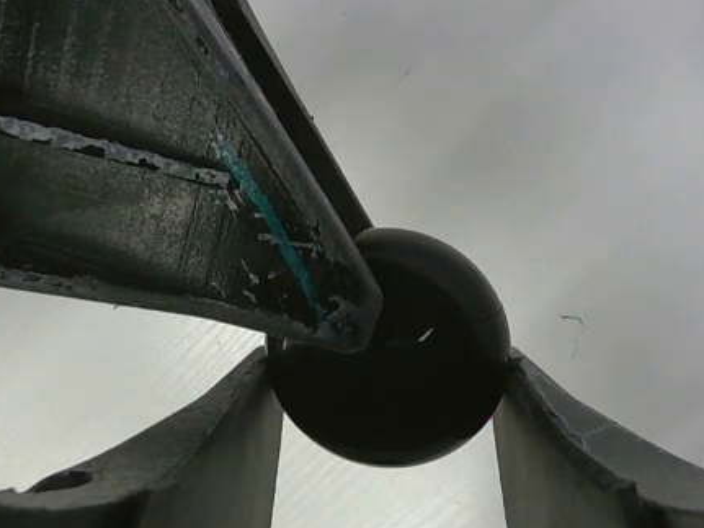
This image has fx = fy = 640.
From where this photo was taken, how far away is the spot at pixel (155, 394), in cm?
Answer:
About 30.1cm.
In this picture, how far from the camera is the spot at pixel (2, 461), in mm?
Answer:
Roughly 324mm.
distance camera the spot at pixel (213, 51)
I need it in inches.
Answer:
About 3.7in.
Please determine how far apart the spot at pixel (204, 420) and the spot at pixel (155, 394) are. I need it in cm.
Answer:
Roughly 21.7cm.
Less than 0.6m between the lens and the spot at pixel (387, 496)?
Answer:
yes
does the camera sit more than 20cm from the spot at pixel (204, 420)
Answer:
no
